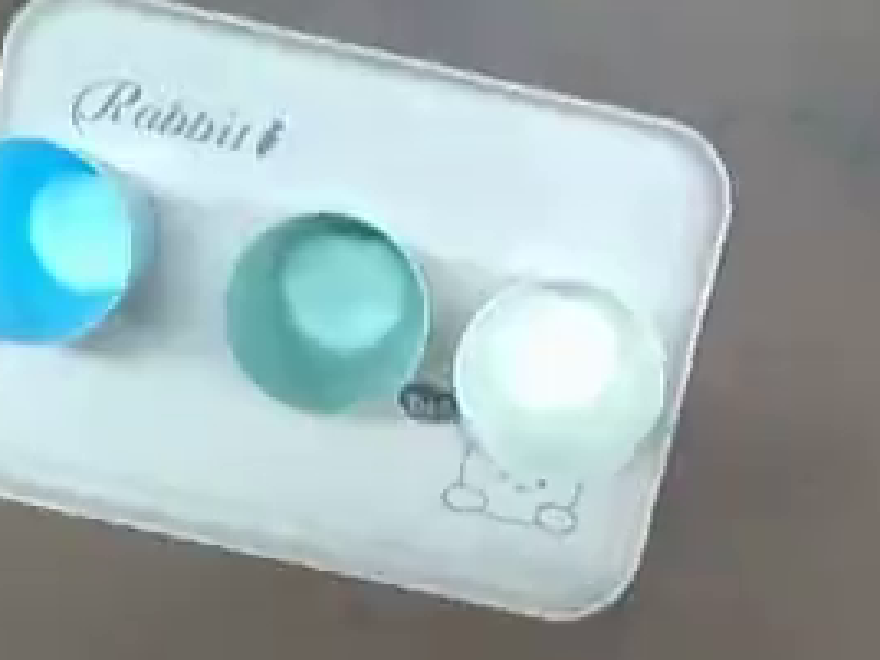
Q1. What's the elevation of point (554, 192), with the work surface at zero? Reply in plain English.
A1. It's 0.0 cm up.

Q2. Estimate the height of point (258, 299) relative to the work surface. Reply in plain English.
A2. It's 4.3 cm up.

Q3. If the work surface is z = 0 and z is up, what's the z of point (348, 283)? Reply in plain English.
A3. Its height is 1.6 cm.

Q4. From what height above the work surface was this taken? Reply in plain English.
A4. It's 54.2 cm up.

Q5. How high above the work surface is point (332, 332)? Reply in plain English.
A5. Its height is 1.5 cm.

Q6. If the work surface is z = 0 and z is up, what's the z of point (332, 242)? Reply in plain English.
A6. It's 2.0 cm up.

